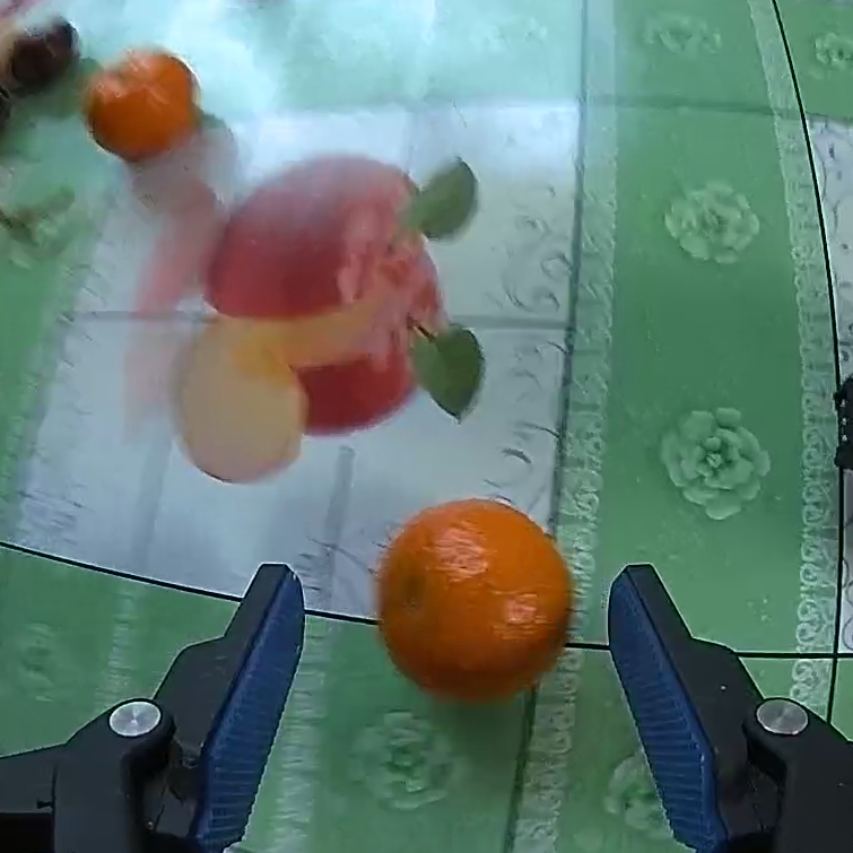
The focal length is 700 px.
The span of the orange near (472, 584) from edge to edge is 3 cm.
The range from the camera to the orange near (472, 584) is 11 cm.
